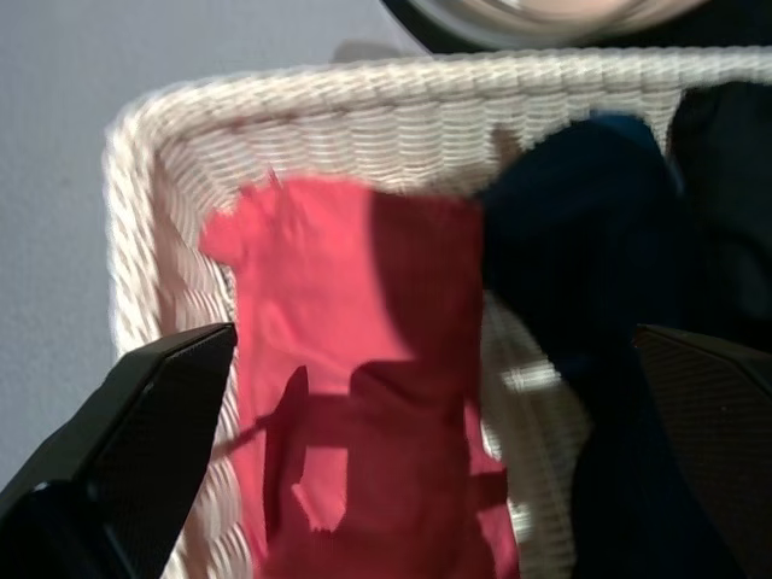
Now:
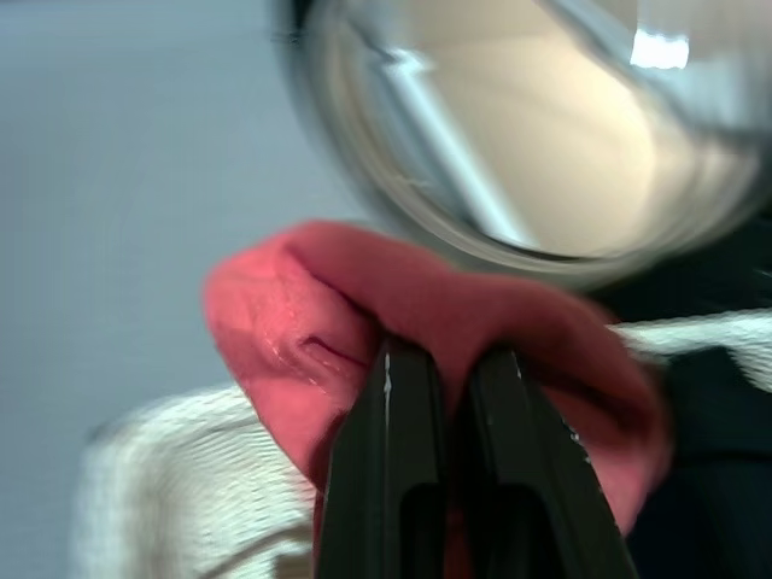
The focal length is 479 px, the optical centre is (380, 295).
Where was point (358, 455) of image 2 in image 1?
on the gripper
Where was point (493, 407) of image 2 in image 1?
on the gripper
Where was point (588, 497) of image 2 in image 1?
on the gripper
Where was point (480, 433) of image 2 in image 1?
on the gripper
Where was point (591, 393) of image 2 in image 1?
on the gripper
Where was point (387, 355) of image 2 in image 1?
on the gripper
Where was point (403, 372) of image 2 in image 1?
on the gripper
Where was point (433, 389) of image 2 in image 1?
on the gripper
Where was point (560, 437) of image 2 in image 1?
on the gripper
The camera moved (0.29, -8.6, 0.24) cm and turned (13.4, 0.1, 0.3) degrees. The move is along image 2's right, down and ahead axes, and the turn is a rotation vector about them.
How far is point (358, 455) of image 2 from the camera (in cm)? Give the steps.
In image 1: it moves with the camera, so can't triangulate
Depth ≈ 7.1 cm
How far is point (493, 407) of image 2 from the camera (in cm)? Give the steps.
In image 1: it moves with the camera, so can't triangulate
Depth ≈ 7.7 cm
